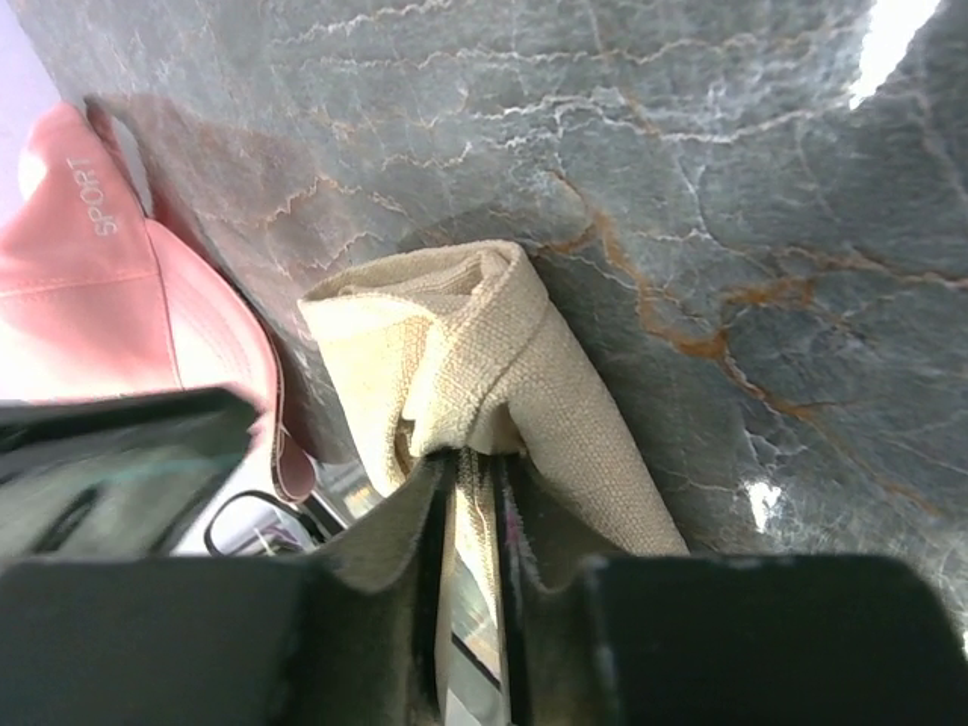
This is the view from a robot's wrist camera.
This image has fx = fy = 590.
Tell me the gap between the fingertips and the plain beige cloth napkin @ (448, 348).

4.7 cm.

